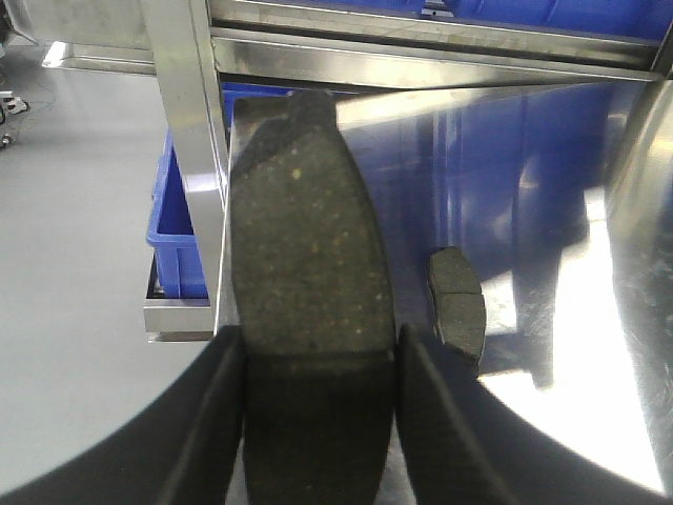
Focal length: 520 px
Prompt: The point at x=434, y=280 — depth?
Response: That's 0.381 m.

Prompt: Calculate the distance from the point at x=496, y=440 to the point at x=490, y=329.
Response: Roughly 0.300 m in a straight line.

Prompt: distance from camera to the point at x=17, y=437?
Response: I'd estimate 1.010 m.

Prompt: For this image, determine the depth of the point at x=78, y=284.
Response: Somewhere near 1.296 m.

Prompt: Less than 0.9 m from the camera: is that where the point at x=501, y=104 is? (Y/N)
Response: Y

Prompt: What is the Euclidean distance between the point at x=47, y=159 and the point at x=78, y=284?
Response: Roughly 0.639 m.

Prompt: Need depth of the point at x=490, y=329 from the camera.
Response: Its depth is about 0.356 m.

